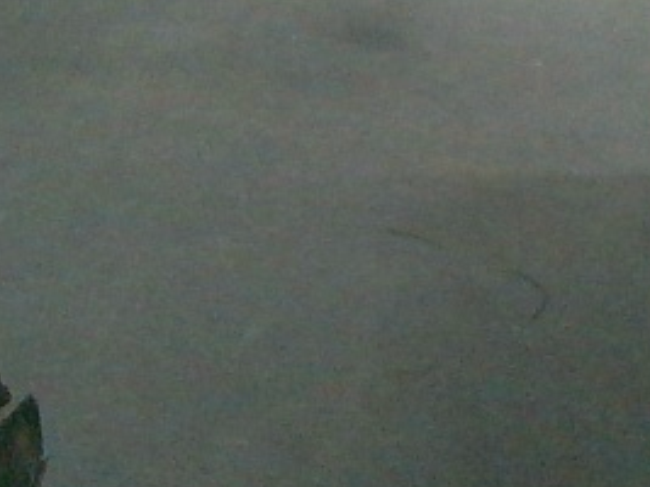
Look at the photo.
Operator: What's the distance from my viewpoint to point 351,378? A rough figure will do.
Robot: Roughly 42 centimeters from the viewpoint.
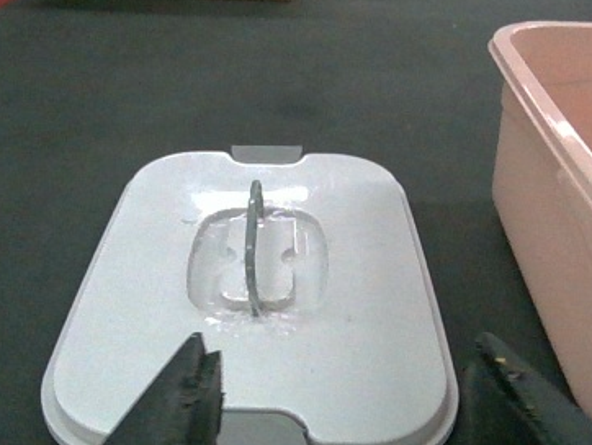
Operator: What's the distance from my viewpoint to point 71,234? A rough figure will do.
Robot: Roughly 51 centimeters from the viewpoint.
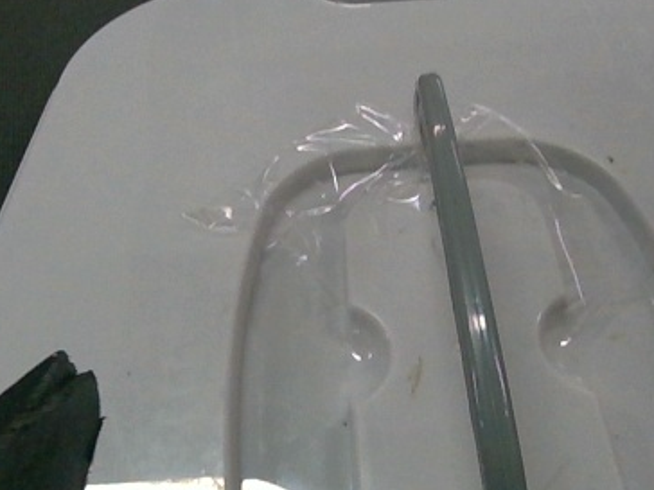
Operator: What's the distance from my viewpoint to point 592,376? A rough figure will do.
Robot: Roughly 14 centimeters from the viewpoint.
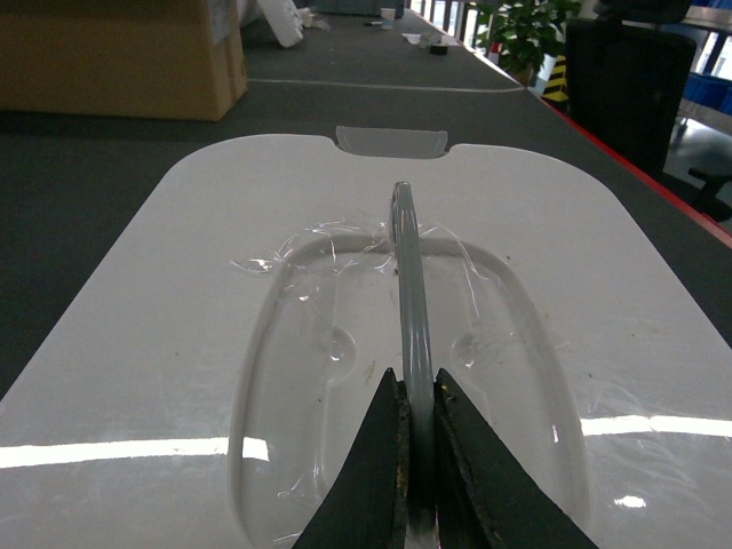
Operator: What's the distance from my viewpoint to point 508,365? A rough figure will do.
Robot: Roughly 15 centimeters from the viewpoint.
